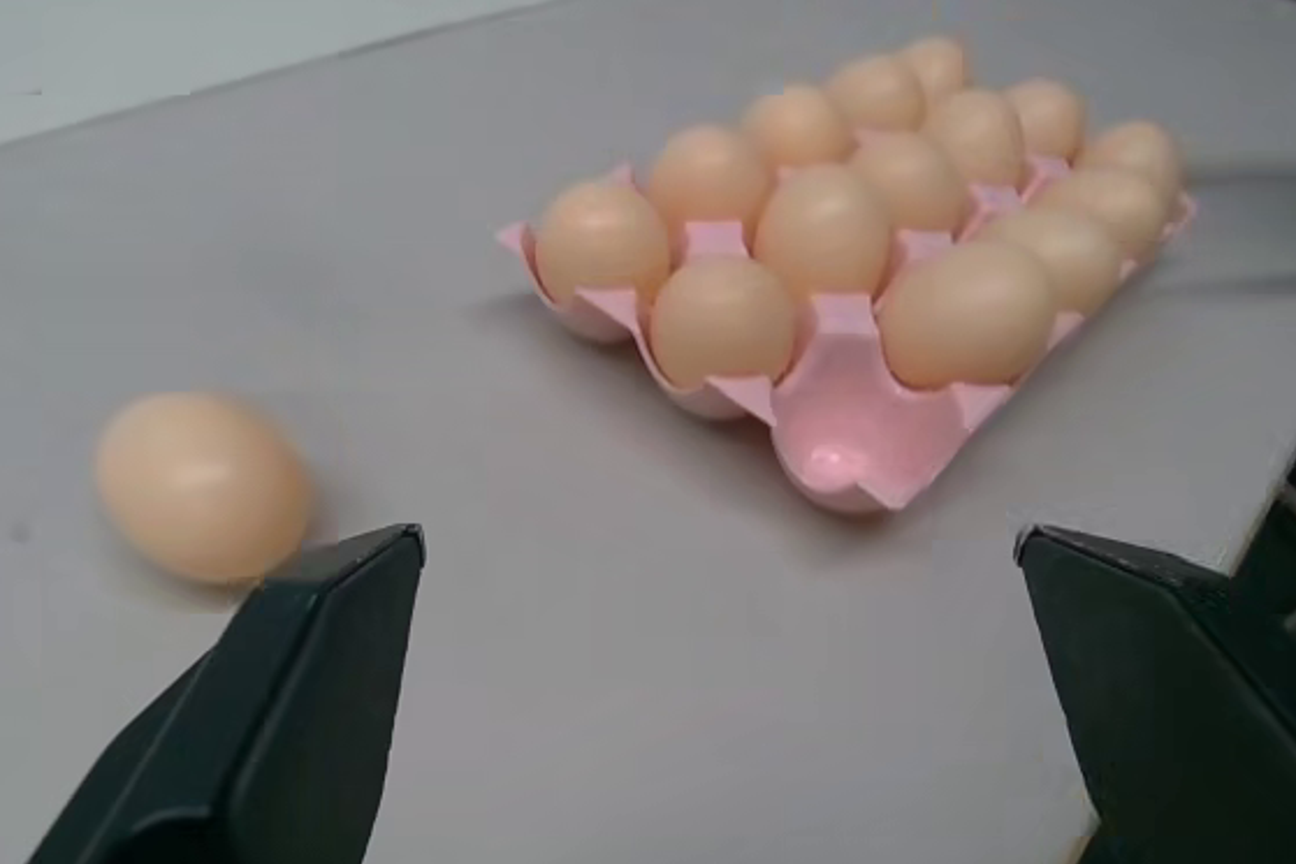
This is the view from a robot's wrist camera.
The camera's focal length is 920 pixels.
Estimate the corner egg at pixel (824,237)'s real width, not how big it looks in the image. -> About 37 mm.
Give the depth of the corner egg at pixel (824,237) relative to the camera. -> About 248 mm.
